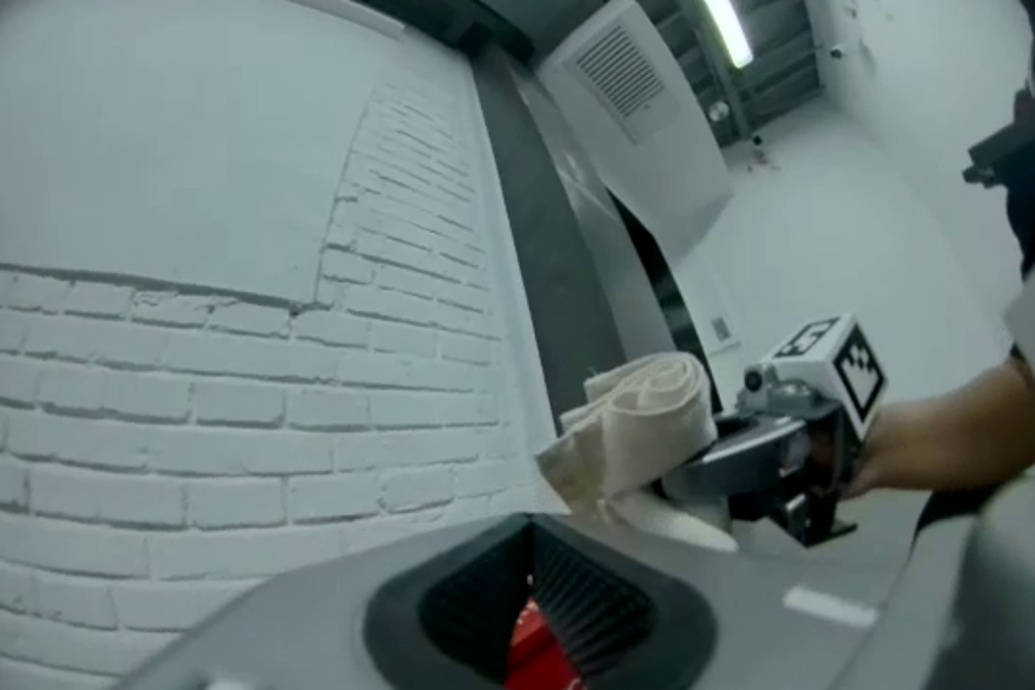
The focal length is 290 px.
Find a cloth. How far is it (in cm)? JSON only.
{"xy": [647, 419], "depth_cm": 13.4}
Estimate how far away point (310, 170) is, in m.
0.448
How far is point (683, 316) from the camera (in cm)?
274.0
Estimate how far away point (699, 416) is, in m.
0.135
